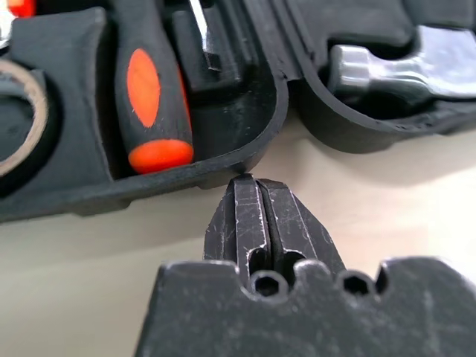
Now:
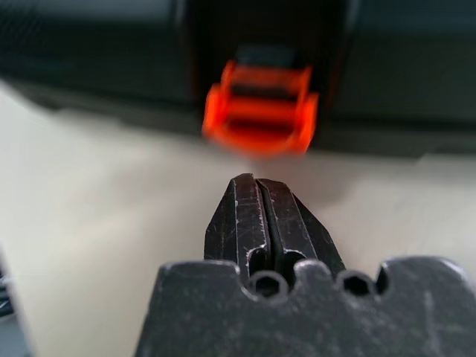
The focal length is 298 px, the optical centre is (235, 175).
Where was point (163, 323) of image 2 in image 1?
on the gripper
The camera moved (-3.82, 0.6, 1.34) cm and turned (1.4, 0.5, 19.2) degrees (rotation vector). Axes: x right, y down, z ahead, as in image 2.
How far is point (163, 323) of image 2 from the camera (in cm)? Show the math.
Same point in image 1: it moves with the camera, so can't triangulate
Estimated depth: about 4.7 cm
